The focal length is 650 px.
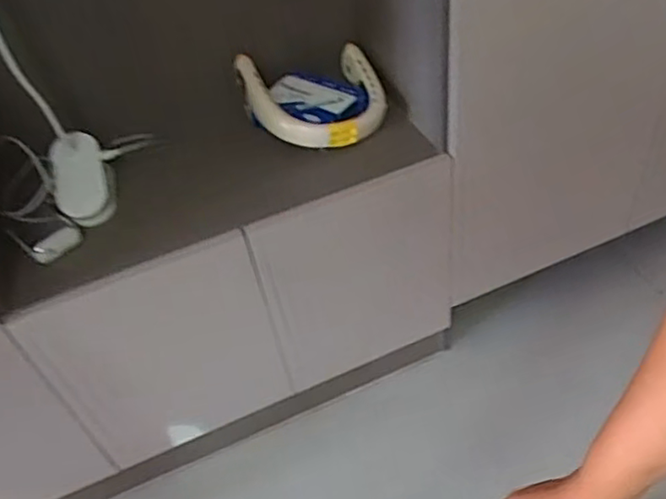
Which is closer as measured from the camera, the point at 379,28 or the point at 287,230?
the point at 287,230

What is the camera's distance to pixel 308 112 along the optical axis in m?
0.940

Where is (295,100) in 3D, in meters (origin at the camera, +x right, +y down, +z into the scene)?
(-0.056, -0.219, 0.954)

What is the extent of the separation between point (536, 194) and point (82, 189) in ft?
2.373

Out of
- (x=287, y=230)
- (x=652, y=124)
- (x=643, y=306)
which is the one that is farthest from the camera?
(x=643, y=306)

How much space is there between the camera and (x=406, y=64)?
1.074 m

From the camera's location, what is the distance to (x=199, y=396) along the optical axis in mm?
996

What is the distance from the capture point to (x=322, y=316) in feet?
3.263

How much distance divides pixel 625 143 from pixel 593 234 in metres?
0.173

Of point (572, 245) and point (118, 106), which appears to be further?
point (572, 245)

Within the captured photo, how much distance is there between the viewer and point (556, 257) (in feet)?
3.867

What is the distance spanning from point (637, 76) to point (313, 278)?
64.2 centimetres

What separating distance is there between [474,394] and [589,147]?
0.507m

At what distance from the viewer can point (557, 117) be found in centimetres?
105.1

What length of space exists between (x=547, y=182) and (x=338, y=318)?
1.417 ft

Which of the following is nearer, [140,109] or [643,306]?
[140,109]

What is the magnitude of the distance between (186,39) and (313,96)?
19.3cm

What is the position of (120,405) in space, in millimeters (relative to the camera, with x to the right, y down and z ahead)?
(-309, 228, 950)

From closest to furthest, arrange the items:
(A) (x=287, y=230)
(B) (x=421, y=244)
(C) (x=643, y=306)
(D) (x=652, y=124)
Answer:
1. (A) (x=287, y=230)
2. (B) (x=421, y=244)
3. (D) (x=652, y=124)
4. (C) (x=643, y=306)

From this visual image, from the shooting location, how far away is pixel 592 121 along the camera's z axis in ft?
3.573

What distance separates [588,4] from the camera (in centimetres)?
94.6

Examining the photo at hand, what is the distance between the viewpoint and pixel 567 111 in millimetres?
1054

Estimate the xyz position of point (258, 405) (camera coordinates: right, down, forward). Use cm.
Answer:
(-12.4, 26.2, 108.7)
